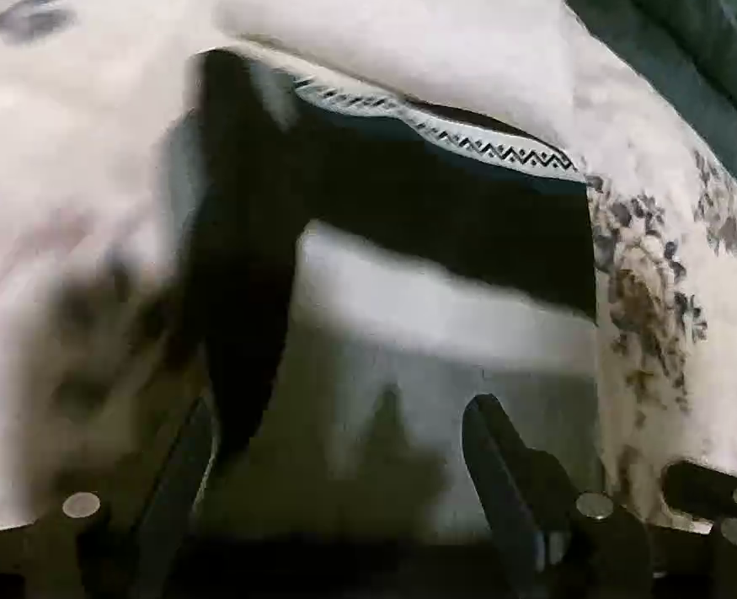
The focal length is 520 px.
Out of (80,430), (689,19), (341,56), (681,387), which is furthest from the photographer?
(689,19)

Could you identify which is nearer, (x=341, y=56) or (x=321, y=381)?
(x=321, y=381)

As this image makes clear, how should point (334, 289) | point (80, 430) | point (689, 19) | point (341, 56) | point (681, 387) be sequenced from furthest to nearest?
point (689, 19) > point (681, 387) > point (341, 56) > point (334, 289) > point (80, 430)

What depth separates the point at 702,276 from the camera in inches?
17.94

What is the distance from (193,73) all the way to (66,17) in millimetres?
80

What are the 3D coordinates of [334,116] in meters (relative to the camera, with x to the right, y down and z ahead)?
(-0.016, -0.088, 0.238)

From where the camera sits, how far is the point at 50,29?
0.653 feet

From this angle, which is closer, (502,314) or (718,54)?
(502,314)

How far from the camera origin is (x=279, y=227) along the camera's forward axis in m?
0.203

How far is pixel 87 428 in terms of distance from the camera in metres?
0.161

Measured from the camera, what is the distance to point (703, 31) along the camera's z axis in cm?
51.7

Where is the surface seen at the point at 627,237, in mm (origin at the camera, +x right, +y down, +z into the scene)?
(218, -49, 393)

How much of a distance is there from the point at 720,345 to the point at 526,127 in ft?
1.028

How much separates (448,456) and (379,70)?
224mm

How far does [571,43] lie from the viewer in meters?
0.479

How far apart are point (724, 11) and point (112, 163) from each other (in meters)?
0.764

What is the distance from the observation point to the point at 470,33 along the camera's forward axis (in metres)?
0.309

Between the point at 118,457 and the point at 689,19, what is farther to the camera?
the point at 689,19

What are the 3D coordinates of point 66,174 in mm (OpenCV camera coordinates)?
(-127, -52, 186)

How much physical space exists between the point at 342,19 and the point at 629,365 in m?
0.305

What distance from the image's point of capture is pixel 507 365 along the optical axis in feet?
0.751

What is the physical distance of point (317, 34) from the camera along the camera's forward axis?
0.274 m

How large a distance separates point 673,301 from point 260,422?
15.23 inches
